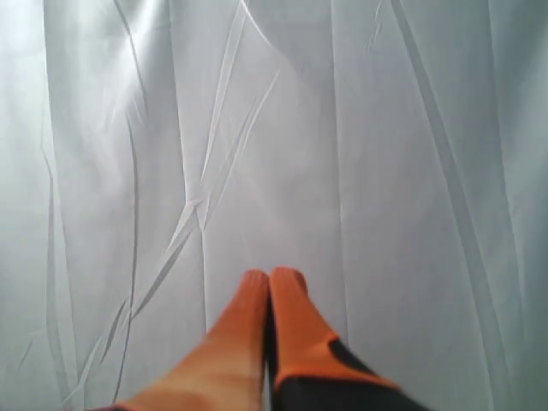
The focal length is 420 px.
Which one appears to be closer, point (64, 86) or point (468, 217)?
point (468, 217)

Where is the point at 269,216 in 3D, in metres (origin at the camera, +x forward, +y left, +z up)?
(0.716, 0.006, -0.048)

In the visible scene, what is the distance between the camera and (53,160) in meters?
0.759

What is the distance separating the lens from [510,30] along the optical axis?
658 mm

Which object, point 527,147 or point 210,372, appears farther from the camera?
point 527,147

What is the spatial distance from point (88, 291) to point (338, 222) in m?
0.462

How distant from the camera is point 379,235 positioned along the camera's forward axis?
0.696 meters

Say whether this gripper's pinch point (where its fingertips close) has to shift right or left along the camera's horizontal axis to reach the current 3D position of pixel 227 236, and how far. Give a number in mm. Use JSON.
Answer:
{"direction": "left", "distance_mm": 78}

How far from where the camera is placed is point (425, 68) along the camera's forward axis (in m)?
0.676

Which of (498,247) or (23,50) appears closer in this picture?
(498,247)

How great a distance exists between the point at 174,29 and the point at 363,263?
506 mm

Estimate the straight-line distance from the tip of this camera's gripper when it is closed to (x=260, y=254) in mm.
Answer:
606

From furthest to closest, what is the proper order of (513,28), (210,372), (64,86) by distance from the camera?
(64,86) → (513,28) → (210,372)

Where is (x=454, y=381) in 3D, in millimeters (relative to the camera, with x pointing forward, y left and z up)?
(689, -293, -313)

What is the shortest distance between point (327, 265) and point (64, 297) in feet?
1.564

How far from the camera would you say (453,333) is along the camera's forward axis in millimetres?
687

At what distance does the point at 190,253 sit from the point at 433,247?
0.407m

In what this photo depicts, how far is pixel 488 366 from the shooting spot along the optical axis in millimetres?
682

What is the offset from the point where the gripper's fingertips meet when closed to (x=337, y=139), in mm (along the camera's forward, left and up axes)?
(577, -108, 112)

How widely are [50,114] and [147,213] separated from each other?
9.76 inches

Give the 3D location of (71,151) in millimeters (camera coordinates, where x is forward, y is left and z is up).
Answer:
(753, 356, 65)

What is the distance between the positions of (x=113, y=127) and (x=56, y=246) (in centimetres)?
24.0

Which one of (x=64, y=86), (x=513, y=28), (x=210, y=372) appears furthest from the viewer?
(x=64, y=86)

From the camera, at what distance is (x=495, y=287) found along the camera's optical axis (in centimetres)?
67.7

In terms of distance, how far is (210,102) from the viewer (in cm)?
72.1

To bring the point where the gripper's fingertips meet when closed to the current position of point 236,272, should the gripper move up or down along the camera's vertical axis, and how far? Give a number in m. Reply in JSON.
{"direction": "down", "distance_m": 0.114}

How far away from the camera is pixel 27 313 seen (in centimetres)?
78.0
